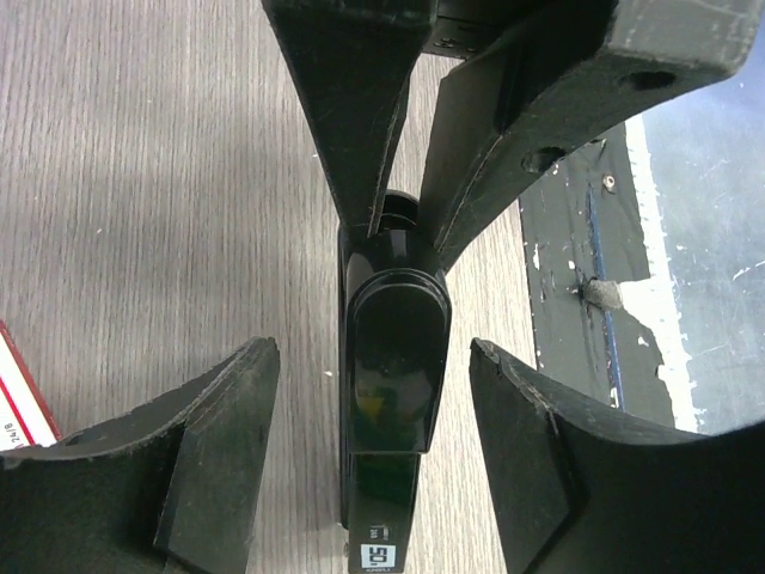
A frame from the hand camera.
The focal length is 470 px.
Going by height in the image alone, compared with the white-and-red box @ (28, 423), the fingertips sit higher.
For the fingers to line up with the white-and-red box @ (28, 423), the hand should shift 5.1 inches left.
